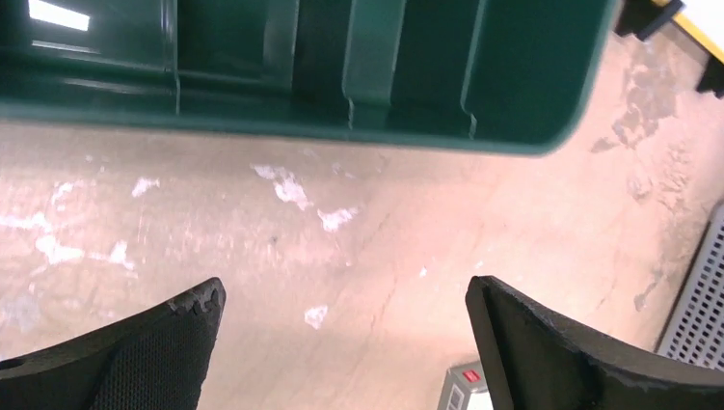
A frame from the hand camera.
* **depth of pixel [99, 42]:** 0.178 meters
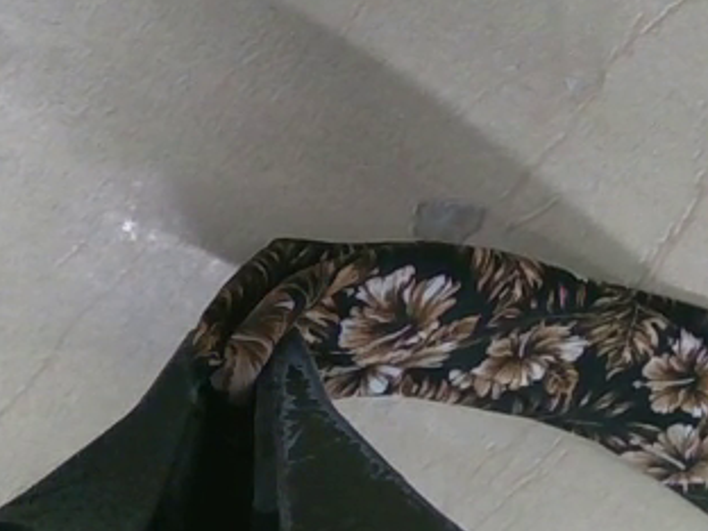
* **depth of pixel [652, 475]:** 0.253 meters
